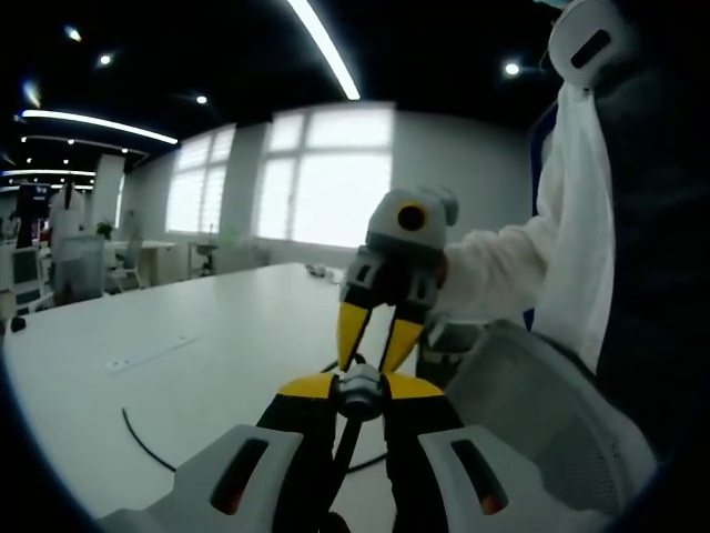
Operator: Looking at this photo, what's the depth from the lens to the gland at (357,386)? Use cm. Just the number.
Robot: 10
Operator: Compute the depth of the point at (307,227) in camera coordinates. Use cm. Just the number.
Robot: 255
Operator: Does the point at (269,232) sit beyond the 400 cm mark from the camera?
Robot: nope
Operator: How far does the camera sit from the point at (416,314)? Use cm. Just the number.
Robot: 18
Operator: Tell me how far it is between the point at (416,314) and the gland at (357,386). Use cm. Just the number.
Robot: 10
